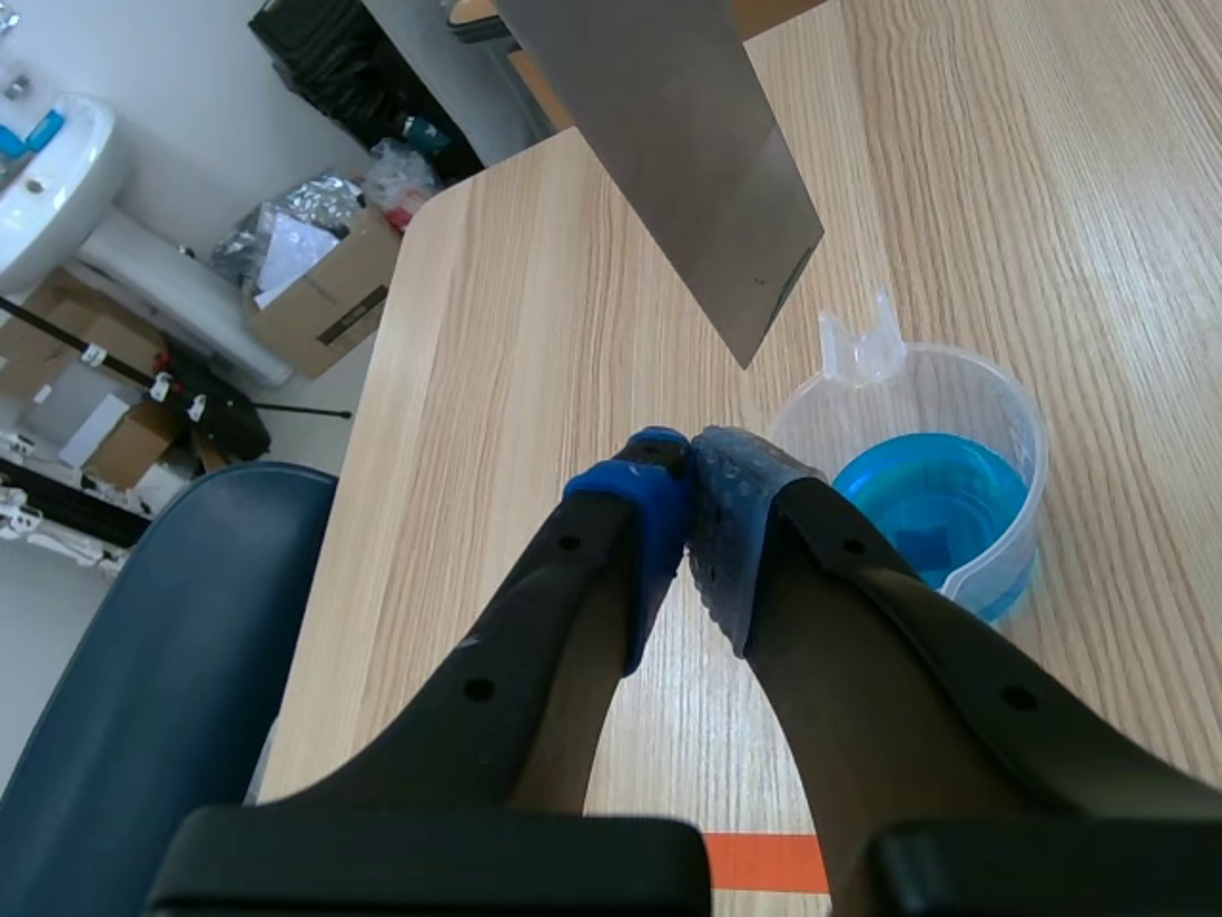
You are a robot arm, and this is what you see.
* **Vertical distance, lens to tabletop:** 31.1 centimetres.
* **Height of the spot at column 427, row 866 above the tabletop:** 27.4 centimetres.
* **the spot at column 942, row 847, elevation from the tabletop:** 26.0 centimetres.
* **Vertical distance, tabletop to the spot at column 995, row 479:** 3.9 centimetres.
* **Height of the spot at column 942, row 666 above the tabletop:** 23.7 centimetres.
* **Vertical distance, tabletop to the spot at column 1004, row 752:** 24.1 centimetres.
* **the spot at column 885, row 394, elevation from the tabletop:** 6.7 centimetres.
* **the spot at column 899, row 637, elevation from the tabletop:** 23.5 centimetres.
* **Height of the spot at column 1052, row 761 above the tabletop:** 24.0 centimetres.
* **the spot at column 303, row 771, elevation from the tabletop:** 0.0 centimetres.
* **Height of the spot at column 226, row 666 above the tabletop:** 0.0 centimetres.
